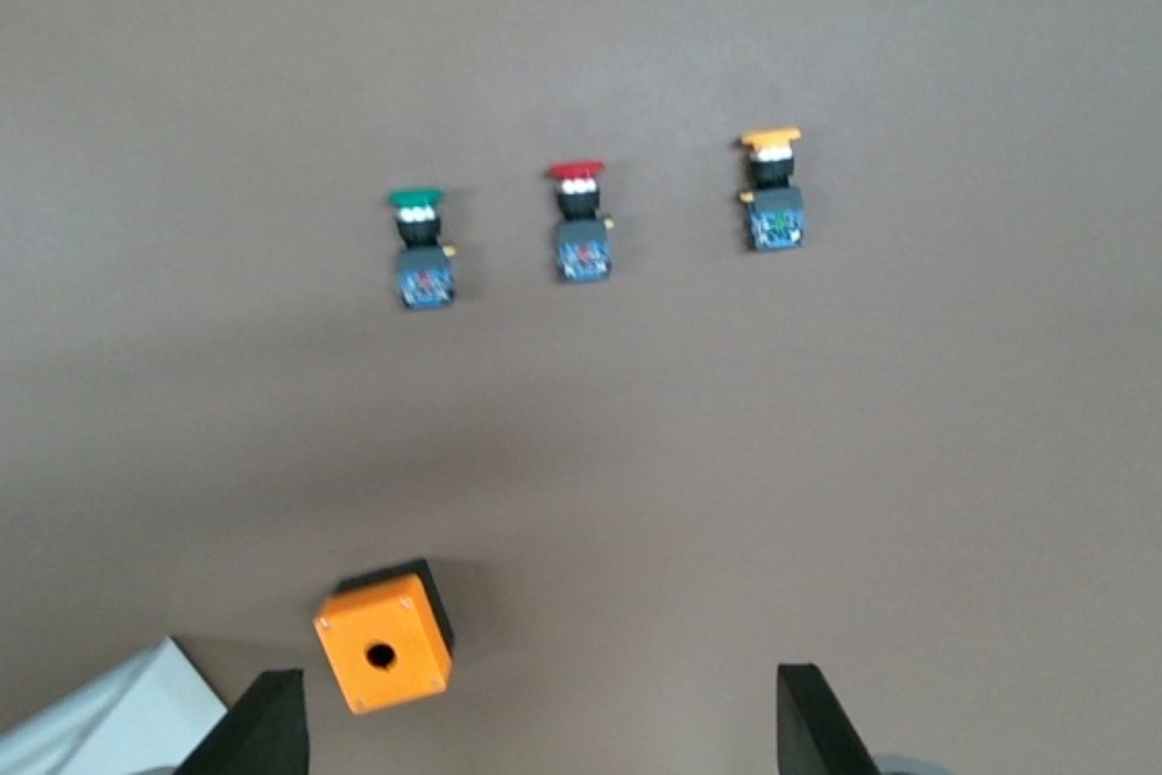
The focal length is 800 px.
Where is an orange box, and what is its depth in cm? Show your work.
Location: (385, 629)
Endpoints: (368, 576), (404, 701)
Size in pixels = √((404 − 368)² + (701 − 576)²) = 130 px
True size ≈ 9.4 cm
Distance = focal length × true size ÷ size in pixels = 800 × 9.4 ÷ 130 = 57.8 cm
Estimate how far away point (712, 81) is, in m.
0.535
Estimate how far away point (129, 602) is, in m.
0.609
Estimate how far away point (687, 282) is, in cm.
56.7
